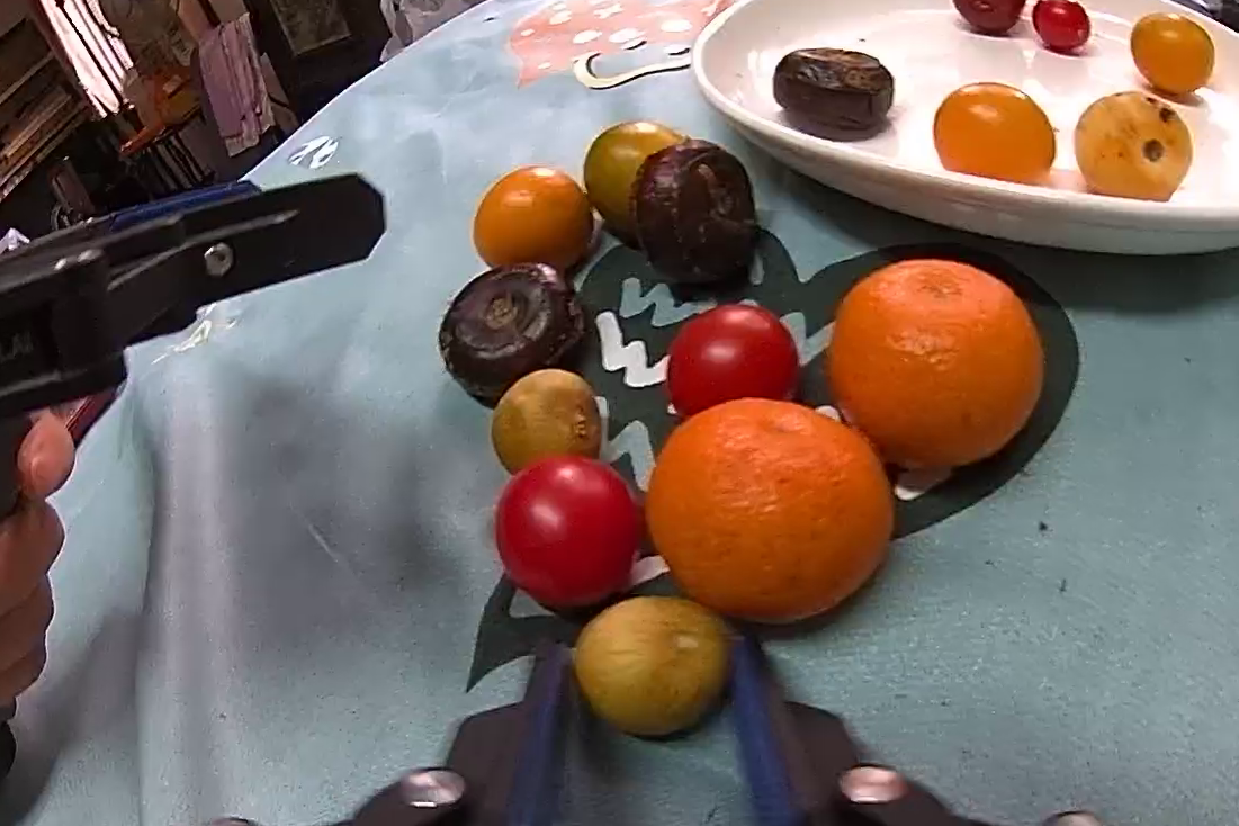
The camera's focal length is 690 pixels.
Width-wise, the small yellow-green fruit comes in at 2.7 centimeters.
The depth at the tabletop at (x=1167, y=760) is 8.9 centimeters.
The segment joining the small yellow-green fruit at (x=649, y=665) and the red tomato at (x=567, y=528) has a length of 3.3 centimeters.
